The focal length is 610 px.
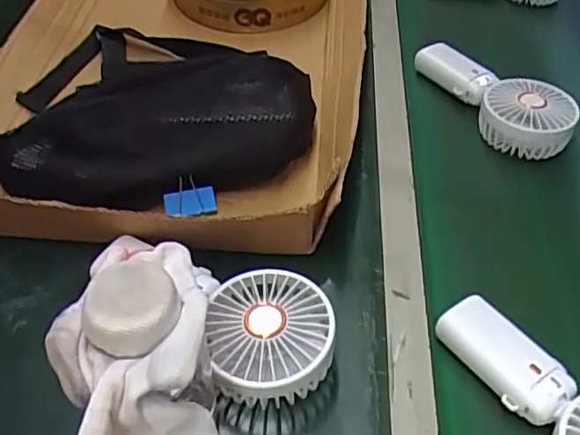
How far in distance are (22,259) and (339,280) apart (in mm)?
245

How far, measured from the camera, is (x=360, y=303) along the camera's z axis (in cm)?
45.5

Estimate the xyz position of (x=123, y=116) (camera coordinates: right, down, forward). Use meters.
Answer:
(-0.132, -0.080, 0.481)

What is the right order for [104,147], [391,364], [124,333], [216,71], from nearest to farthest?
[124,333]
[391,364]
[104,147]
[216,71]

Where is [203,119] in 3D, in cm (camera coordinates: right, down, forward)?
(-7.2, -8.1, 50.3)

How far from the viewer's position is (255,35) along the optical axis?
672 mm

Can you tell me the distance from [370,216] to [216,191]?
0.430ft

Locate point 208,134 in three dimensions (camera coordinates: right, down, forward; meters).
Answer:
(-0.068, -0.069, 0.505)

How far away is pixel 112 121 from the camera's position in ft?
1.569

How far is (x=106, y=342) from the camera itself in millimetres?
281

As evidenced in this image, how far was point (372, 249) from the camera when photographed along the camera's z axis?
19.12 inches

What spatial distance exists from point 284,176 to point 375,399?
0.200 m

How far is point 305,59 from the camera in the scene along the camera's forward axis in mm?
697

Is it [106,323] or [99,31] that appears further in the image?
[99,31]

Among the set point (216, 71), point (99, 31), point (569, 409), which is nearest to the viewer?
point (569, 409)

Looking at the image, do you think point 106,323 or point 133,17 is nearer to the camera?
point 106,323

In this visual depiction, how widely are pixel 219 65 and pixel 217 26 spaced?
0.142 meters

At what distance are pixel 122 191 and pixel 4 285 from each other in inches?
4.34

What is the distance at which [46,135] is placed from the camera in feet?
1.571

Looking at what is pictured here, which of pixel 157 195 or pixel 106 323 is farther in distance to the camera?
pixel 157 195

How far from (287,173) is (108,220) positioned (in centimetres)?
15.5

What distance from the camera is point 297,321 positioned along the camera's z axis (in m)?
0.395

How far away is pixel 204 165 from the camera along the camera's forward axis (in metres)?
0.494
